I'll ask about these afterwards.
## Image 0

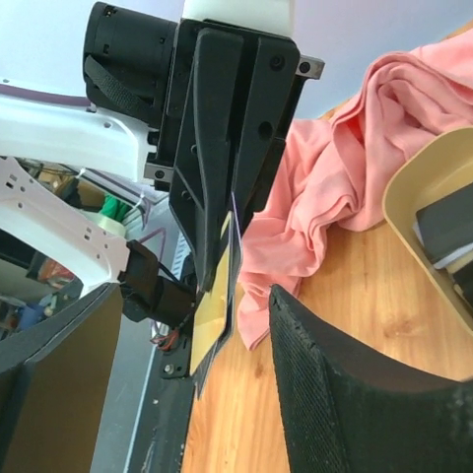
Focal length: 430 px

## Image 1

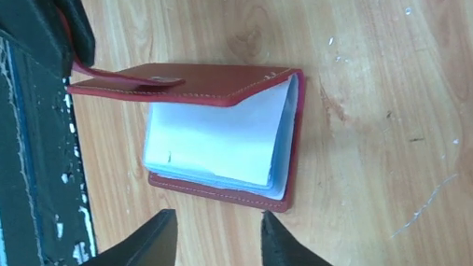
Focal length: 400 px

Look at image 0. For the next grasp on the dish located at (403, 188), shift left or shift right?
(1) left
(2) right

2

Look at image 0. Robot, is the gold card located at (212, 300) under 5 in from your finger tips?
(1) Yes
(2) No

1

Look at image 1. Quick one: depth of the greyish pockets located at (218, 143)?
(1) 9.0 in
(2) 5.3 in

1

